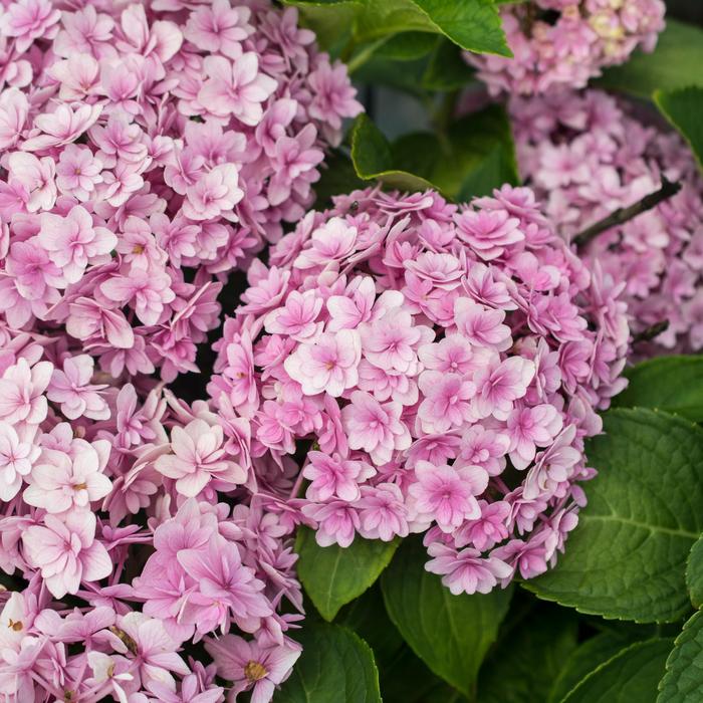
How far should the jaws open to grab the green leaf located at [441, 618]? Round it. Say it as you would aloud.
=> Six centimetres.
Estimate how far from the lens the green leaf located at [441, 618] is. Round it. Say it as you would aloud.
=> Sixty-two centimetres.
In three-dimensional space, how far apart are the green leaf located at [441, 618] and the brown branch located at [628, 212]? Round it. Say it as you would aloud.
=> Twenty-one centimetres.
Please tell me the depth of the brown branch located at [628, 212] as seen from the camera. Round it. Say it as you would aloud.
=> Sixty-seven centimetres.
